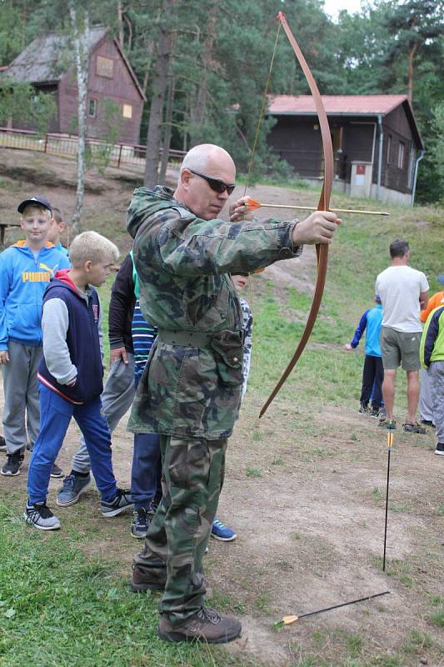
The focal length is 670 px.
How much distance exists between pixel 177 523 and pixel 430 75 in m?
42.8

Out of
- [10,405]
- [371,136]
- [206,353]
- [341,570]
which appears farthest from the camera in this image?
[371,136]

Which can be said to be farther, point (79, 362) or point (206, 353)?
point (79, 362)

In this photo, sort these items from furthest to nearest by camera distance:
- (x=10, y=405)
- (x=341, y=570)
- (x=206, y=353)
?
(x=10, y=405), (x=341, y=570), (x=206, y=353)

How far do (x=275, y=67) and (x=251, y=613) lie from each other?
17.6 meters

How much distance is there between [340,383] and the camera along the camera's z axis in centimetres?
956

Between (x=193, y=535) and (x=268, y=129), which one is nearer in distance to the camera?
(x=193, y=535)

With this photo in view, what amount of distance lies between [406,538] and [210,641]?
1820 mm

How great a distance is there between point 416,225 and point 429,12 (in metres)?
19.8

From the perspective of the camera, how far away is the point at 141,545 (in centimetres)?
379

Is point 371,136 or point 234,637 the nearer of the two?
point 234,637

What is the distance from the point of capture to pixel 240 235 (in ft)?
7.94

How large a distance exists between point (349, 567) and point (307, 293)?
1326 centimetres

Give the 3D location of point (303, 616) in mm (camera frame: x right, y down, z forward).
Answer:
(380, 1315, 3127)

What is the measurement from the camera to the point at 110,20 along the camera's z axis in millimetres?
18094

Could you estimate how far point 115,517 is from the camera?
13.6ft

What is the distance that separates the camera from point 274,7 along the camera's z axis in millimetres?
18500

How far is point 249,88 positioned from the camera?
19031mm

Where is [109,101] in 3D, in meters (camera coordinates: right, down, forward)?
(-3.72, -7.68, 22.27)

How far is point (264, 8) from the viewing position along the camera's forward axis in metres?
18.5

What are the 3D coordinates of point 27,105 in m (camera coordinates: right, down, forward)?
(-6.63, -7.74, 22.86)

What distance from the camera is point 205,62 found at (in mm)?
19156

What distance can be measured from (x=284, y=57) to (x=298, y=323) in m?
9.03
